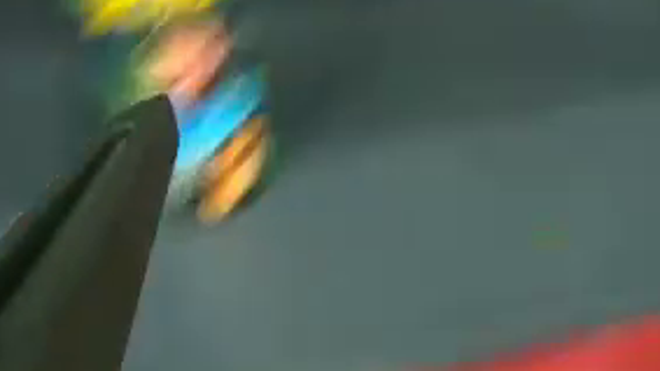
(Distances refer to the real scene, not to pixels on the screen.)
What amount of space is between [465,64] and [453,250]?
0.467 ft

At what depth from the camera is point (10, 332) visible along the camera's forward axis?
0.279 ft

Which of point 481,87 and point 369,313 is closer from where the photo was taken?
point 369,313

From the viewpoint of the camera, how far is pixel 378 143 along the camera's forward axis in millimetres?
381

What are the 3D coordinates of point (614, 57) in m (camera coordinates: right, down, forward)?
(0.164, -0.073, 0.425)

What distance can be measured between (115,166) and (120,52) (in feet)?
0.662

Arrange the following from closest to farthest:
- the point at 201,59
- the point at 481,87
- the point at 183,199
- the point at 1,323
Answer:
the point at 1,323 < the point at 201,59 < the point at 183,199 < the point at 481,87

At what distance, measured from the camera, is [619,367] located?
0.289 m

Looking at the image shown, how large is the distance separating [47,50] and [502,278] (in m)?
0.298

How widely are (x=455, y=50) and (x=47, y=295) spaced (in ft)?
1.230

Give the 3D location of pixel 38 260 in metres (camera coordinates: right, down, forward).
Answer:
(-0.034, 0.009, 0.095)

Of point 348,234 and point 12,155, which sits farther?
point 12,155

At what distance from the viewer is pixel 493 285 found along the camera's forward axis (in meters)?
0.309

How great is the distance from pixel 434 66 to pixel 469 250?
5.50 inches

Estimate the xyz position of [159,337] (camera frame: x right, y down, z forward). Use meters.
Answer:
(-0.064, 0.058, 0.306)

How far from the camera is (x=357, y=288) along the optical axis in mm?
315

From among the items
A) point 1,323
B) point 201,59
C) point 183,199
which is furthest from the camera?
point 183,199

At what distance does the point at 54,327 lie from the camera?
8.7cm

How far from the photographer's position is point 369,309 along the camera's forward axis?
306 millimetres

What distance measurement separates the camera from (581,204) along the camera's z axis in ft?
1.114

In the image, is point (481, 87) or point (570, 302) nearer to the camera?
point (570, 302)

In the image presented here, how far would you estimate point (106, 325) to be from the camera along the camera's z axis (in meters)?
0.102

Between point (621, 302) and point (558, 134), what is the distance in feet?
0.351
